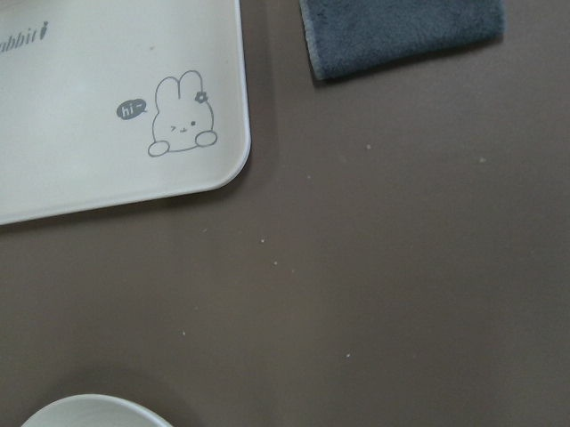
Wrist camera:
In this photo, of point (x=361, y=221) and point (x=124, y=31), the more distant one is point (x=124, y=31).
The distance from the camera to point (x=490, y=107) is 25.6cm.
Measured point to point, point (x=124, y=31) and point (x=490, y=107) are 29.3cm apart.
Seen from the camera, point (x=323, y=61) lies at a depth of 27.8cm.
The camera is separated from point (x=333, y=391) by 26.5cm.
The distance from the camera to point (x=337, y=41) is 27.9cm.
